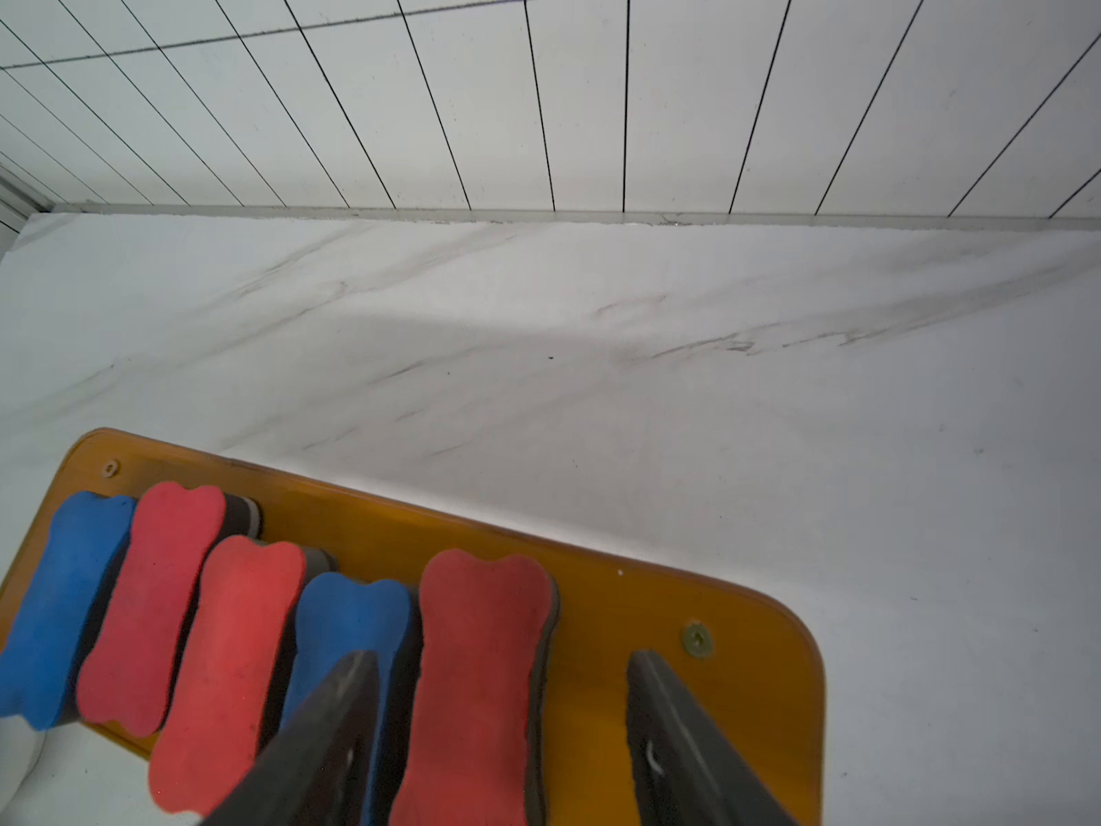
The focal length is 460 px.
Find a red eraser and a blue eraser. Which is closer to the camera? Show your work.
Red eraser: at (487, 604), depth ≈ 12.7 cm
Blue eraser: at (56, 623), depth ≈ 15.8 cm
Comparison: 12.7 < 15.8
Closer to the camera: red eraser
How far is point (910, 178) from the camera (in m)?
0.292
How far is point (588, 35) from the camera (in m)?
0.282
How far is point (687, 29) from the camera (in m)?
0.264
